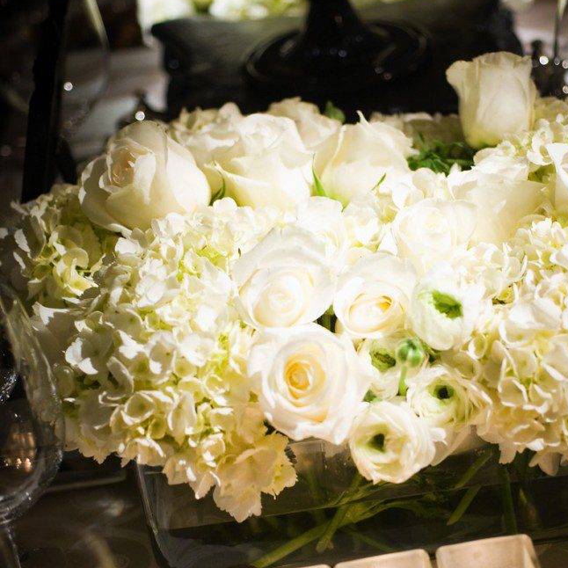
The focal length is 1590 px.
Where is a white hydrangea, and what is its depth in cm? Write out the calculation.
Pixel: (175, 361)
Opposite edges: (154, 224), (197, 496)
Size in pixels = √((197 - 154)² + (496 - 224)²) = 275 px
True size ≈ 14.6 cm
Depth = focal length · true size / size in pixels = 1590 · 14.6 / 275 = 84.4 cm
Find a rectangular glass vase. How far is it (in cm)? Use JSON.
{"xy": [394, 512], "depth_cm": 93.6}
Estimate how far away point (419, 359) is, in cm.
83.6
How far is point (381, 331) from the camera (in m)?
0.839
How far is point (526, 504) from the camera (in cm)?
93.0
